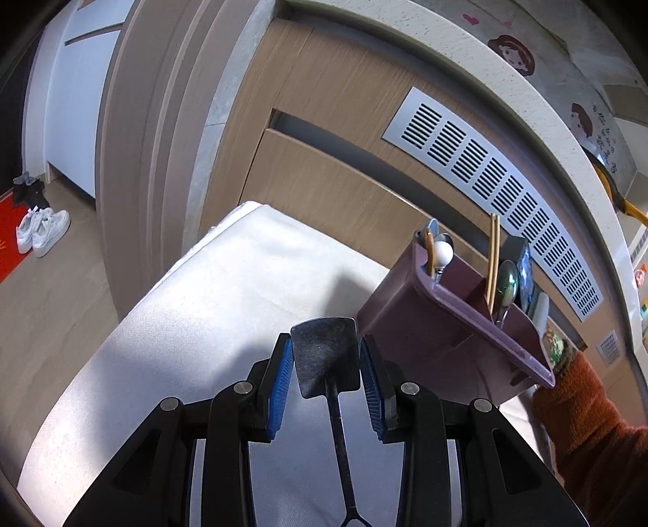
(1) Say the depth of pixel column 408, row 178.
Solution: Looks like 28.8 cm.
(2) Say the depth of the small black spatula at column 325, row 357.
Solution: Looks like 11.9 cm.
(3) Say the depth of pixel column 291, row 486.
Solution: Looks like 10.8 cm.
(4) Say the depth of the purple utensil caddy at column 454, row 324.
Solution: Looks like 13.8 cm.
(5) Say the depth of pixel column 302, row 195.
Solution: Looks like 32.6 cm.
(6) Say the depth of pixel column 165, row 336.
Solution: Looks like 13.7 cm.
